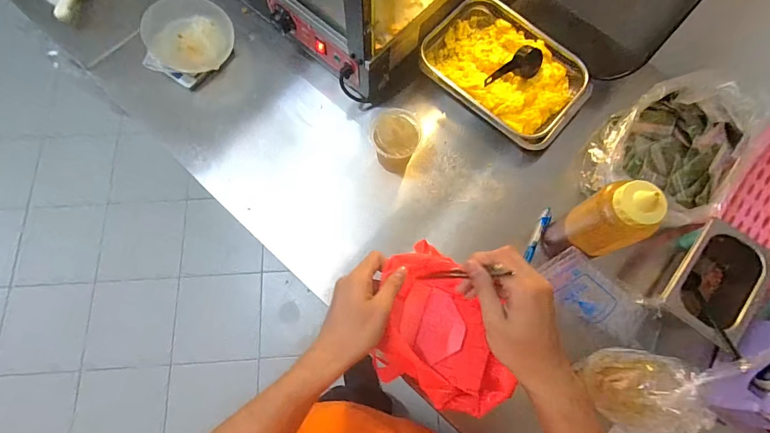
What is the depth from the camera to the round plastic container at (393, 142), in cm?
68.9
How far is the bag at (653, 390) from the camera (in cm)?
48.3
